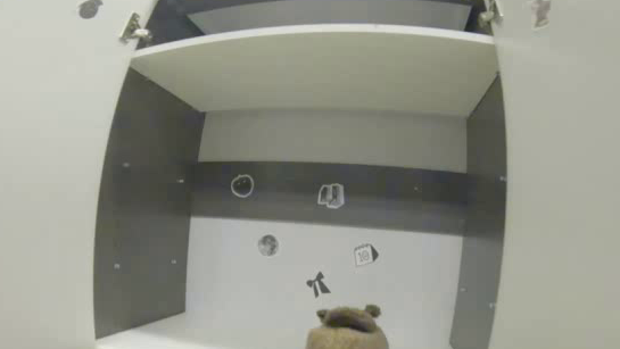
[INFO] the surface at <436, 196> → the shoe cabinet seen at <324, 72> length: 29 cm
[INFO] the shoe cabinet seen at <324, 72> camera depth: 52 cm
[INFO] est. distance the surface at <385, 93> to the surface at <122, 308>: 54 cm
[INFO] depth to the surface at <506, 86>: 33 cm
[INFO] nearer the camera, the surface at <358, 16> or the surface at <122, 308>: The surface at <122, 308>
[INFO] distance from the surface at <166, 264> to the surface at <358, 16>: 59 cm
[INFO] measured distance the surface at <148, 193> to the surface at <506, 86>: 51 cm
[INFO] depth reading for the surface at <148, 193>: 53 cm
